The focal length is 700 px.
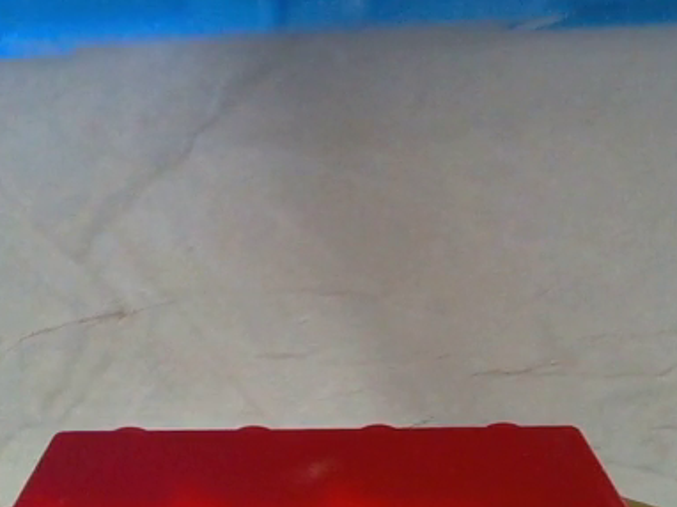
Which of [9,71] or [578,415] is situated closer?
[9,71]

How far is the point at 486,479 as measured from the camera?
7.6 cm

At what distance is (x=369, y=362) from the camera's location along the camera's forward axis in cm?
17.4

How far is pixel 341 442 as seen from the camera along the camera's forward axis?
8.1 cm

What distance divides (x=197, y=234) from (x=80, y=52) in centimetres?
4.8

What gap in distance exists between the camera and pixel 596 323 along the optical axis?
0.17m

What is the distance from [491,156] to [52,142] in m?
0.10

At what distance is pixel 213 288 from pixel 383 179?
0.157ft

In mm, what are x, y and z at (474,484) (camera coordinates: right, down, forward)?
(15, 25, 75)

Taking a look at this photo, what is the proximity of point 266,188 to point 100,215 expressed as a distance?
40 mm

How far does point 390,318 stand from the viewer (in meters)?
0.17

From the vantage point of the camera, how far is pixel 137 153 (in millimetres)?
159

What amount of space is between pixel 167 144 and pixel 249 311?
44mm

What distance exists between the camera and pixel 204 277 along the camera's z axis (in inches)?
6.55

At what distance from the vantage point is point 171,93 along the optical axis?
0.16 meters

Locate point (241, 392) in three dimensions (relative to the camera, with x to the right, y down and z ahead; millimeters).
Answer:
(-24, 35, 174)

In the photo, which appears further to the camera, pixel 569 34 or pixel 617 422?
pixel 617 422

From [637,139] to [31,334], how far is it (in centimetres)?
15.2

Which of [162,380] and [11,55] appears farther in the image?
[162,380]

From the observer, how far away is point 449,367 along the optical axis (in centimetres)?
17.5

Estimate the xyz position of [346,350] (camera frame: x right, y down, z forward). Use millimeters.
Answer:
(2, 24, 172)
